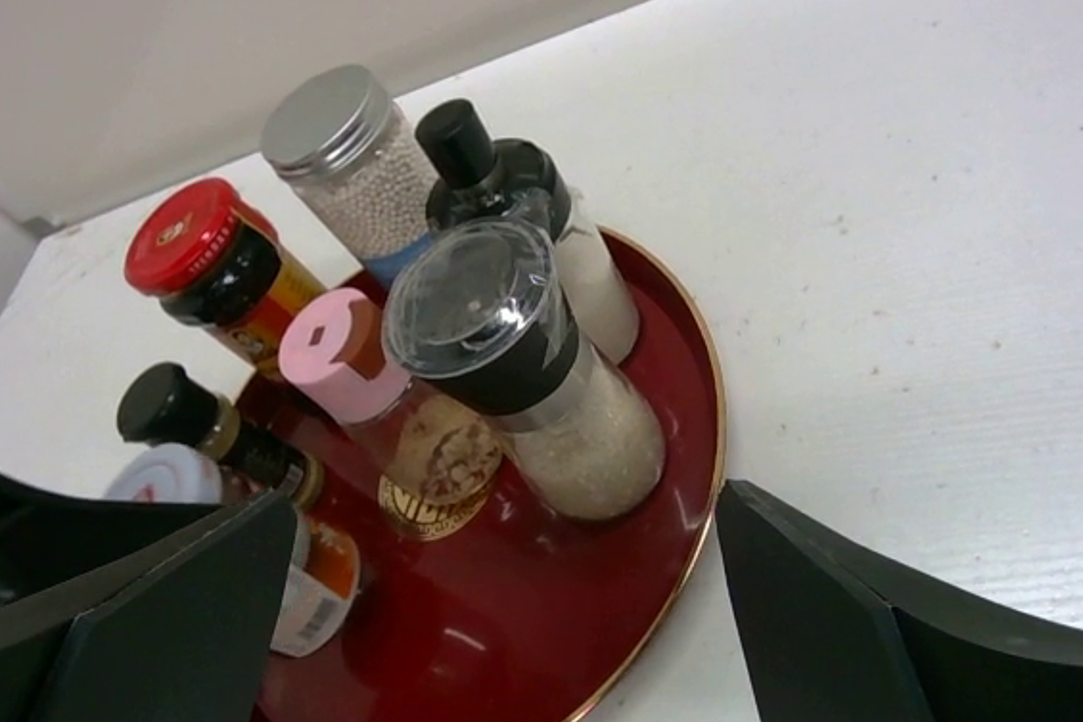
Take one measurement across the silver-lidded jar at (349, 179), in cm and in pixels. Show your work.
Actual size ≈ 5.5 cm
Opposite edges: (314, 213), (407, 125)
Size in pixels = √((407 − 314)² + (213 − 125)²) = 128 px
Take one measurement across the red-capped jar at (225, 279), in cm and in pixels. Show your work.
Actual size ≈ 5.9 cm
Opposite edges: (197, 324), (264, 219)
Size in pixels = √((264 − 197)² + (324 − 219)²) = 125 px
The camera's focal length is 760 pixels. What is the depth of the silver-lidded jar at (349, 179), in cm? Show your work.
Depth = focal length × actual size ÷ size in pixels = 760 × 5.5 ÷ 128 = 32.7 cm
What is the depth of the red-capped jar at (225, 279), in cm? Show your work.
Depth = focal length × actual size ÷ size in pixels = 760 × 5.9 ÷ 125 = 35.9 cm
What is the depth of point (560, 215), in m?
0.299
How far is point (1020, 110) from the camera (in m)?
0.345
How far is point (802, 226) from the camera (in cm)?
36.6
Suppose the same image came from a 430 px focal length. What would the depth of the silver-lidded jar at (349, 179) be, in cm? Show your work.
Depth = focal length × actual size ÷ size in pixels = 430 × 5.5 ÷ 128 = 18.5 cm
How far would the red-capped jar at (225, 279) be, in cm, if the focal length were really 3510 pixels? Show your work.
Depth = focal length × actual size ÷ size in pixels = 3510 × 5.9 ÷ 125 = 165.7 cm
